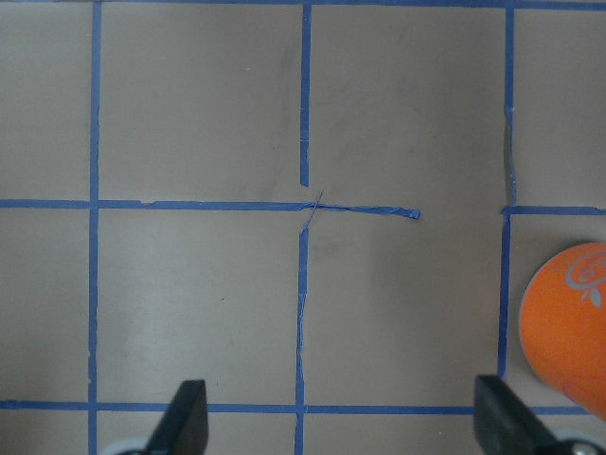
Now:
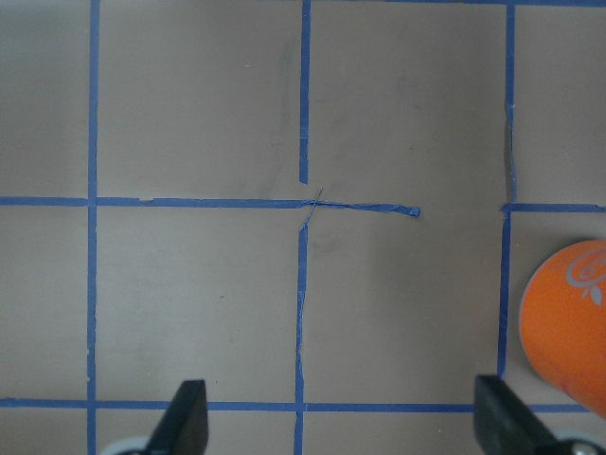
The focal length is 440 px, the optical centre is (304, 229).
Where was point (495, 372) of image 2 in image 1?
[495, 372]
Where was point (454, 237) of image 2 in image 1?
[454, 239]
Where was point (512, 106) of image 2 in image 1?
[512, 110]
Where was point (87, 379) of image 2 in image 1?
[88, 381]
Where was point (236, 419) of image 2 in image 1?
[236, 421]
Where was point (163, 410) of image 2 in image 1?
[163, 412]
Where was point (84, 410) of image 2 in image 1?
[85, 413]
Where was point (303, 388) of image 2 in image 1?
[303, 390]
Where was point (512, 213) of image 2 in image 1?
[512, 216]
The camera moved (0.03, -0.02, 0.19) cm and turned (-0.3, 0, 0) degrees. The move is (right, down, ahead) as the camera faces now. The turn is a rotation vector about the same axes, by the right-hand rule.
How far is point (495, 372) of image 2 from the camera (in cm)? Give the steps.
Same point in image 1: (495, 372)
Lens distortion: small
With the camera's turn undone = (495, 372) rotated by (0.3, 0, 0) degrees = (495, 369)
Disparity in y = 369 - 372 = -3 px, too small to triangulate
Depth by eye ~ 51.8 cm
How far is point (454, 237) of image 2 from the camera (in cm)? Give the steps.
Same point in image 1: (454, 239)
Lens distortion: small
With the camera's turn undone = (454, 239) rotated by (0.3, 0, 0) degrees = (454, 237)
Disparity in x = 454 - 454 = 0 px, too small to triangulate
Depth by eye ~ 51.3 cm
